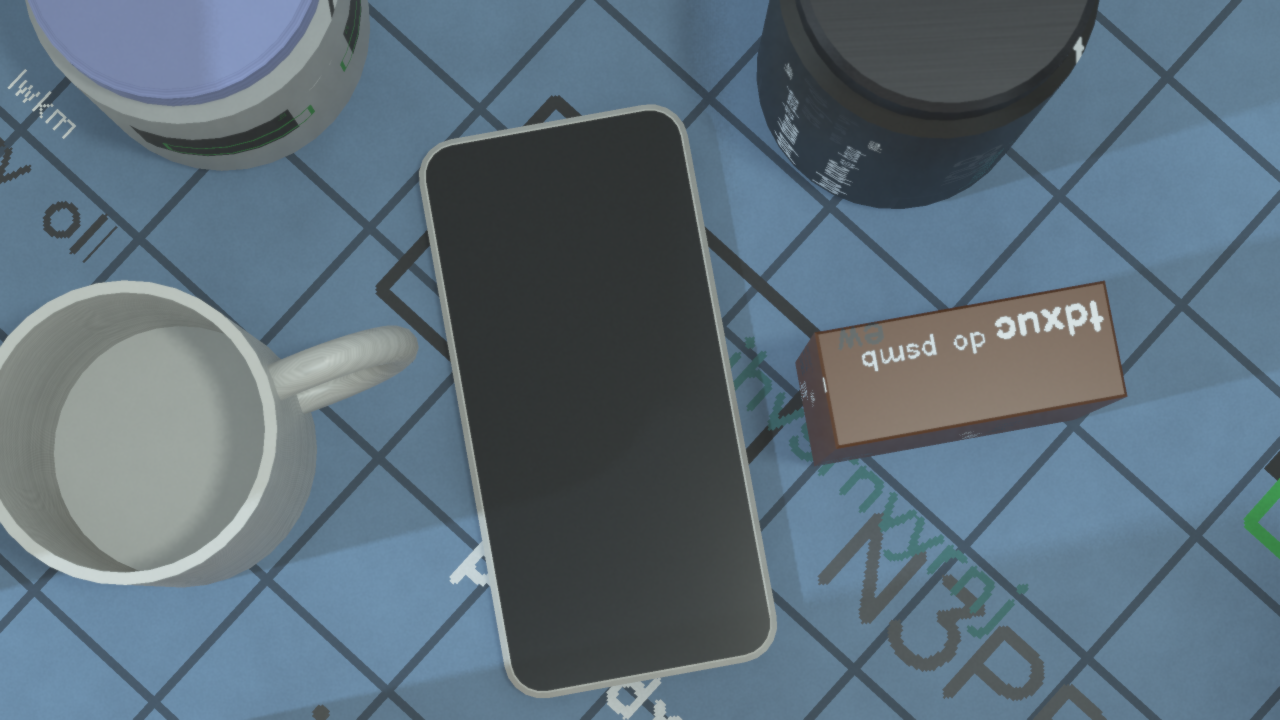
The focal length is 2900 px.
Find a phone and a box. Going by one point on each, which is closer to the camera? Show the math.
Phone: at (597, 401), depth ≈ 80.7 cm
Box: at (959, 373), depth ≈ 72.4 cm
Comparison: 72.4 < 80.7
Answer: box
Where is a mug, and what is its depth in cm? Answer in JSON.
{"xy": [164, 433], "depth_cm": 81.0}
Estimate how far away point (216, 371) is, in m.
0.81
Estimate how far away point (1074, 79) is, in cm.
82.3
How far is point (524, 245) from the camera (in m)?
0.81
